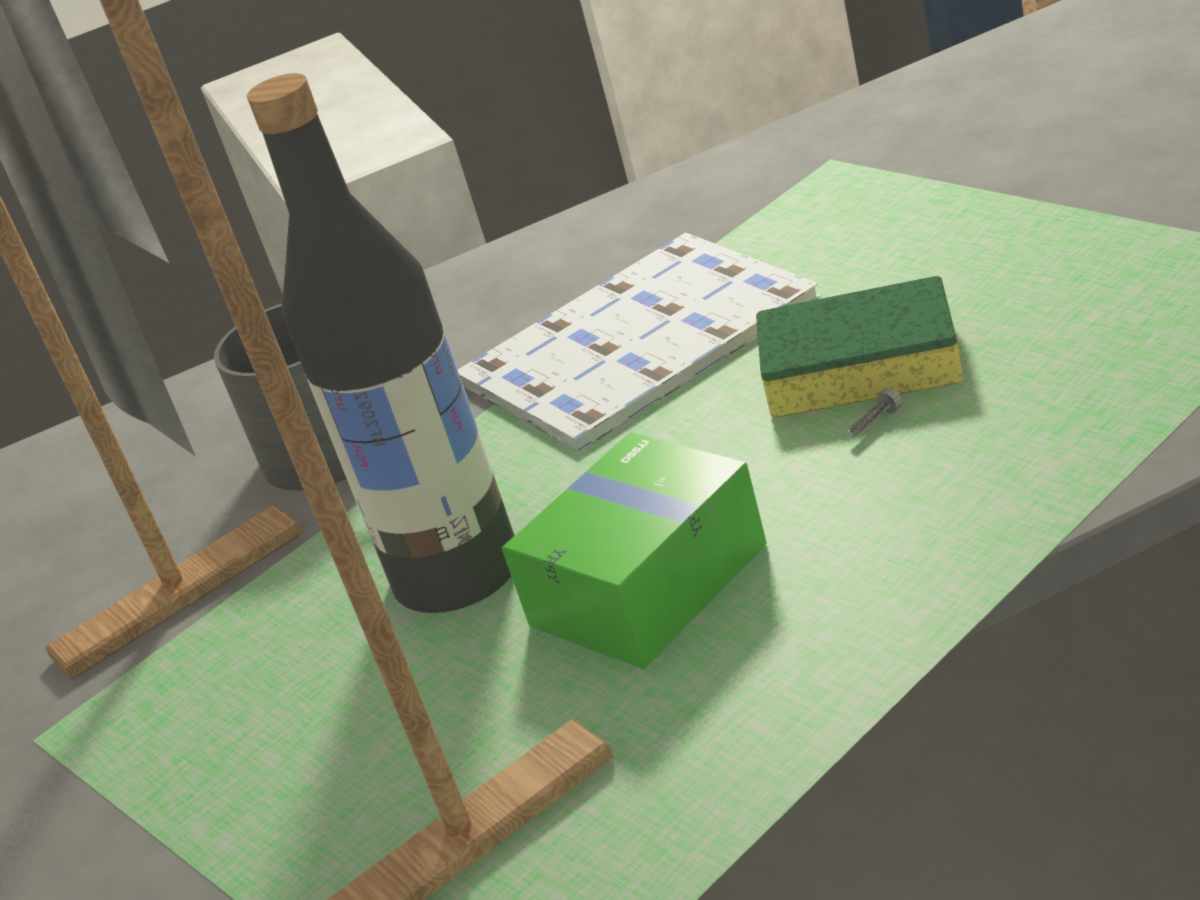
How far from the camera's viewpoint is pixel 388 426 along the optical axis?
0.942 metres

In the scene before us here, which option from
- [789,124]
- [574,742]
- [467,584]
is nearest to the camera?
[574,742]

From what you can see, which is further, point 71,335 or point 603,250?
point 71,335

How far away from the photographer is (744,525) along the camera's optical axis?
0.969m

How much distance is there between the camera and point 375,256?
2.988ft

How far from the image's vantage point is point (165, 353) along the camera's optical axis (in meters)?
3.440

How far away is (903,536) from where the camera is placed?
967mm

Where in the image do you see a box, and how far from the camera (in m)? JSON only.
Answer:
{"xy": [636, 547], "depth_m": 0.922}

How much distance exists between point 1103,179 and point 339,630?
59.3 centimetres

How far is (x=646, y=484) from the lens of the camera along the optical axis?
96.4cm

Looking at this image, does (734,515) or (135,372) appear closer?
(135,372)

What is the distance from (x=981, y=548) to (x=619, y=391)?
0.918 feet

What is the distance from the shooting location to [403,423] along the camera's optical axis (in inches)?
37.12

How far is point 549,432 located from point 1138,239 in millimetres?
389

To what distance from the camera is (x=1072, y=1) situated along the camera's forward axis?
4.815 ft

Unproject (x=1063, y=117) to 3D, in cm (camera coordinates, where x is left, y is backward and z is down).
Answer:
(-33.2, -130.9, -23.8)

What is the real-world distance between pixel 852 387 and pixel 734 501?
0.151 meters

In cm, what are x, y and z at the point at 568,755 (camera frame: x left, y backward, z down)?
(1.5, -87.5, 14.6)

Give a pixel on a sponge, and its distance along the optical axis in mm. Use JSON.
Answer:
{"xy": [857, 346], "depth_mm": 1067}
